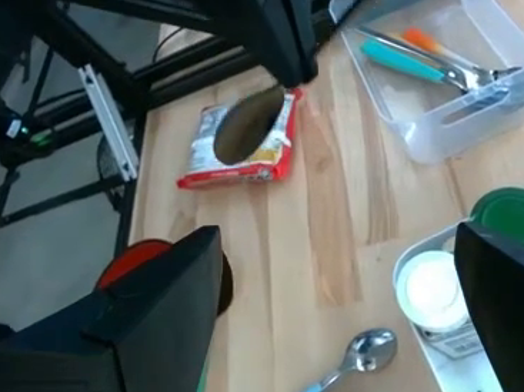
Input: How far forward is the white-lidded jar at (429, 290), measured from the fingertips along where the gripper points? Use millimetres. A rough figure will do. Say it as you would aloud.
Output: One hundred twenty-seven millimetres
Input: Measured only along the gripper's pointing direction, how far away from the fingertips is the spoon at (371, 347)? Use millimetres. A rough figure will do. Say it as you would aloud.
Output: One hundred ninety-six millimetres
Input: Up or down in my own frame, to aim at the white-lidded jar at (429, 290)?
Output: Down
